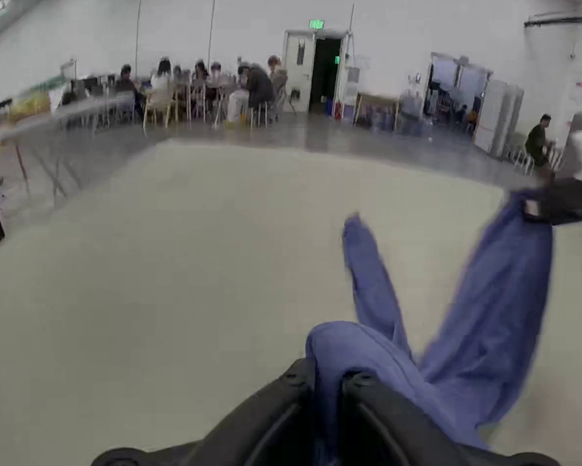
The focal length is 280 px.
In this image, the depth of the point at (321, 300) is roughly 39.9 cm.
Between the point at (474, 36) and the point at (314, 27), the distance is 401.5 cm.
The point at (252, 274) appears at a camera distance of 44.5 cm.
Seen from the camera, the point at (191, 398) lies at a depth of 26.0 cm.
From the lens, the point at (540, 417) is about 19.7 cm away.
